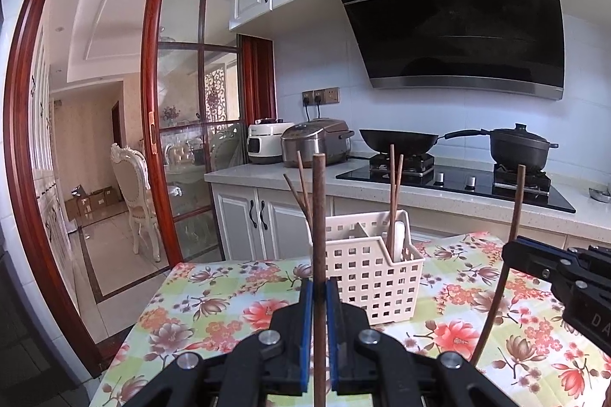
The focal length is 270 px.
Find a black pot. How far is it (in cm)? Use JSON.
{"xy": [517, 147], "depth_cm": 63.6}
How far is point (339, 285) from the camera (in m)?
0.329
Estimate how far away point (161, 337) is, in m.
0.336
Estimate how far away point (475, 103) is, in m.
0.958
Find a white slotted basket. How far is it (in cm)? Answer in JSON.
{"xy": [371, 282], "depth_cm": 32.7}
